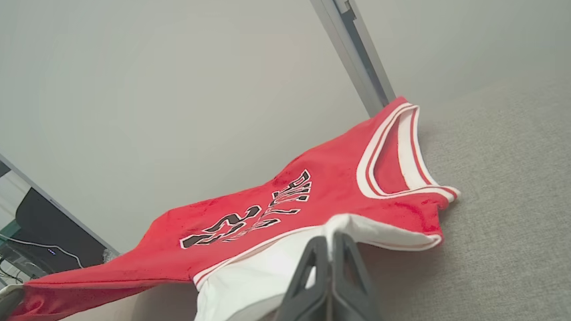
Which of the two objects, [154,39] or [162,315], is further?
[154,39]

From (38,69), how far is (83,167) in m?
0.273

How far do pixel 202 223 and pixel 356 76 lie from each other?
0.464 metres

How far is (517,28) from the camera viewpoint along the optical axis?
610mm

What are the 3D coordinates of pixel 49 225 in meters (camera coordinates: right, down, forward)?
(-1.052, 0.297, 1.546)

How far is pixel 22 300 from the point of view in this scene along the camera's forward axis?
29.9 cm

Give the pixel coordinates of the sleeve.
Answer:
(245, 283)

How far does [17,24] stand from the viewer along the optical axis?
0.835 metres

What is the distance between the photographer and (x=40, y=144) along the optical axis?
1004mm

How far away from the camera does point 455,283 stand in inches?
7.25

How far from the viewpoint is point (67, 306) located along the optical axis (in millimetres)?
307

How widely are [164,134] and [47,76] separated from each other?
0.294 metres

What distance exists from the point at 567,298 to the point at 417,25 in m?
0.618

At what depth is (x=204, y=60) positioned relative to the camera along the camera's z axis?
78.2cm

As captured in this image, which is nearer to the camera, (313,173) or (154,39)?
(313,173)

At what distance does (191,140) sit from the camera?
2.919ft

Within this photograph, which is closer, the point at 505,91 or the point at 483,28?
the point at 505,91

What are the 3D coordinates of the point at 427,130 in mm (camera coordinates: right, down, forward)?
(160, -34, 367)
